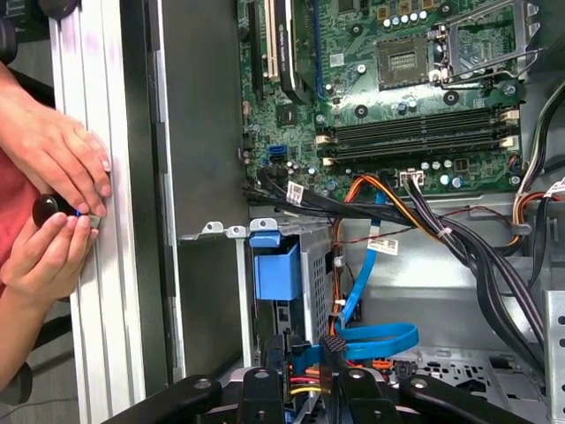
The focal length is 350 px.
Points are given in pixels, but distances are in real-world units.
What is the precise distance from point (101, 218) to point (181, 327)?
310mm

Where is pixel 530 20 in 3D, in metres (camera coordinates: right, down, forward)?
(0.182, -0.143, 0.253)

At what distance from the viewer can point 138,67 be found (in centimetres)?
21.3

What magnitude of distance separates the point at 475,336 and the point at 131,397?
16.33 inches

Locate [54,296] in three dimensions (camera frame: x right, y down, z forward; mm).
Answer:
(-307, 107, 469)

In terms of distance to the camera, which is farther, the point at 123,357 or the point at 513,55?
the point at 123,357

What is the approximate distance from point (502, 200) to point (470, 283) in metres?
0.08

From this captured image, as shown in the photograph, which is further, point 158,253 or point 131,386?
point 131,386

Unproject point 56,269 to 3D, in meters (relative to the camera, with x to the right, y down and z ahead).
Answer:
(-0.273, 0.064, 0.422)

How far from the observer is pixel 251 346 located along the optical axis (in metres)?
0.22

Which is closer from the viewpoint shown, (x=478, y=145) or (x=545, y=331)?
(x=545, y=331)

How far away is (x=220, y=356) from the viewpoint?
29.0 centimetres

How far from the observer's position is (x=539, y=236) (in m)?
0.22

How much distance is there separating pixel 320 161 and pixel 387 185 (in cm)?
8.1

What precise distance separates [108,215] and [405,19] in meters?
0.41

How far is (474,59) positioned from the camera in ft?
0.94

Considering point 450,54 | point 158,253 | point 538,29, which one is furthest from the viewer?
point 450,54

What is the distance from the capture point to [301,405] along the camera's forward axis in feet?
0.70

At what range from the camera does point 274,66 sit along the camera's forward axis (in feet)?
1.10

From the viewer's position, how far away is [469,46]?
289mm

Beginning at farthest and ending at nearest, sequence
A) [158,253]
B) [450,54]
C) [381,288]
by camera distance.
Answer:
[381,288] → [450,54] → [158,253]

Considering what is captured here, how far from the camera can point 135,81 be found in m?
0.21

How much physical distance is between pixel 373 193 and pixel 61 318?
904 millimetres
